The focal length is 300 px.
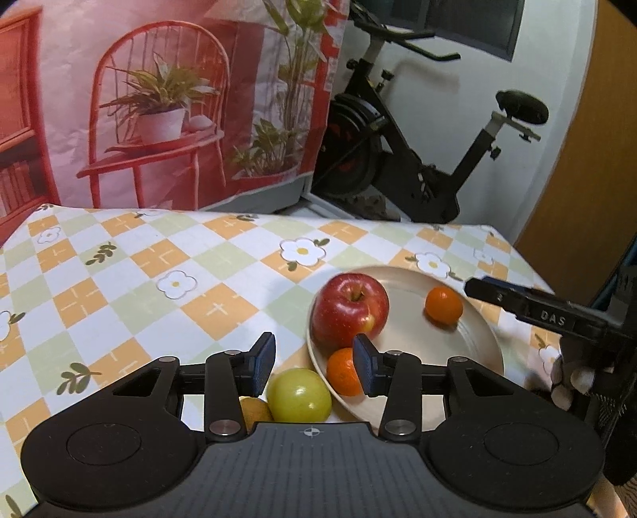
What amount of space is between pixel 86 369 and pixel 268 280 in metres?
0.206

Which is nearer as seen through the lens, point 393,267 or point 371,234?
point 393,267

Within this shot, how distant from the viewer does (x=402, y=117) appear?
1.268 metres

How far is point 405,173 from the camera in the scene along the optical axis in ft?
3.699

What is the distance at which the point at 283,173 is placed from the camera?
1.136 m

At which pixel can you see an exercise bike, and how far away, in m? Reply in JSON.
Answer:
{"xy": [418, 159], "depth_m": 0.946}

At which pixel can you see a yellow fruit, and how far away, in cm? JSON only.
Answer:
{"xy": [255, 413], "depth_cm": 17.9}

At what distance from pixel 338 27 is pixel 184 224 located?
1.021m

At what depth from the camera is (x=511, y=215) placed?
1130 millimetres

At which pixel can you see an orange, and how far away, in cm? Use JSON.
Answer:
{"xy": [444, 305], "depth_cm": 28.2}

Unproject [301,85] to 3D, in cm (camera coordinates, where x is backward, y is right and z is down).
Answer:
(-92.4, -4.0, -66.2)

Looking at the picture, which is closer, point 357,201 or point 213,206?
point 213,206

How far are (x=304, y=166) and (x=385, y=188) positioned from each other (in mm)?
365

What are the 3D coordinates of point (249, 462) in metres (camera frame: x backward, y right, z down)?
(-0.050, -0.013, 0.039)

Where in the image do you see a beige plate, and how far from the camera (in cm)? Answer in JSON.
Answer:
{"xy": [474, 343], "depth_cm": 27.2}

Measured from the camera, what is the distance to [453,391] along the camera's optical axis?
76 mm

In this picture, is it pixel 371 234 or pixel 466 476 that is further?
pixel 371 234

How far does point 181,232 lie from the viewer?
35.3 cm

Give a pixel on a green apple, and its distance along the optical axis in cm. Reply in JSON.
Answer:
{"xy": [299, 395], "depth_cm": 17.9}

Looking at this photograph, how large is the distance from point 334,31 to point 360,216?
32.79 inches

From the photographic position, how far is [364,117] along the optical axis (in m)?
1.096

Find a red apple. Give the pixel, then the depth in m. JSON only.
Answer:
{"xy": [349, 309], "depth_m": 0.221}

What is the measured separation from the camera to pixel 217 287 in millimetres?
294
